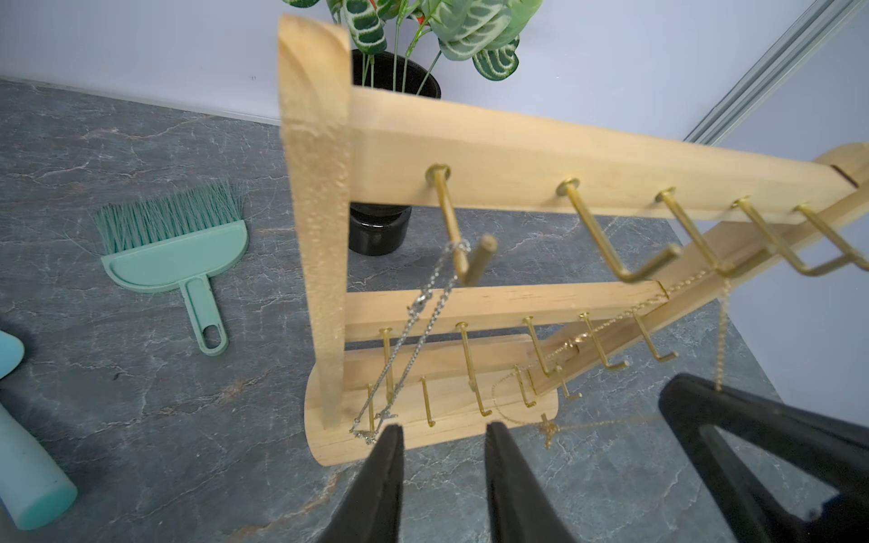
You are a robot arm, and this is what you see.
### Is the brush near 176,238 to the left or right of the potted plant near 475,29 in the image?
left

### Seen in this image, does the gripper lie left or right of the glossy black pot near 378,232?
right

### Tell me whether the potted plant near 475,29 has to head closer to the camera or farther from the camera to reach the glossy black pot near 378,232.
farther

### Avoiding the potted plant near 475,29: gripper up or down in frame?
down

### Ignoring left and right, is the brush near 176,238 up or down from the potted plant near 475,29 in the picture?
down

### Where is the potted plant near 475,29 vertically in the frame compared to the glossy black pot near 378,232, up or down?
up

